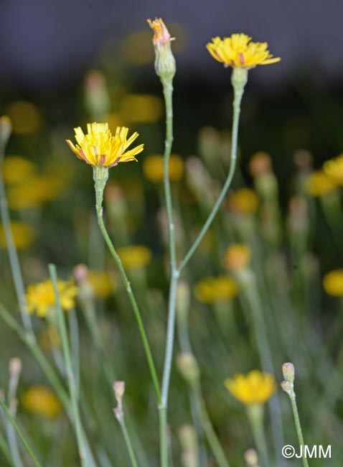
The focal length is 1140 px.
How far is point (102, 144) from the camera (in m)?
0.332
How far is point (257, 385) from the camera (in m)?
0.418
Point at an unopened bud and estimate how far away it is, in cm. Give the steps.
Location: (163, 50)
Edges: (157, 18), (168, 80)
Size in the image = sqrt((168 - 157)**2 + (80 - 18)**2) = 63 px
True size ~ 2.0 cm
Distance = focal length * true size / size in the image = 1140 * 2.0 / 63 = 36.2 cm
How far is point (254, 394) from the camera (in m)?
0.413
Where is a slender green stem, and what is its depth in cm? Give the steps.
Location: (130, 294)
Edges: (94, 169), (158, 404)
Size in the image = sqrt((158 - 94)**2 + (404 - 169)**2) = 244 px
True size ~ 7.2 cm
Distance = focal length * true size / size in the image = 1140 * 7.2 / 244 = 33.6 cm
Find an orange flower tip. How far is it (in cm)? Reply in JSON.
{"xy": [159, 31], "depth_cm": 36.1}
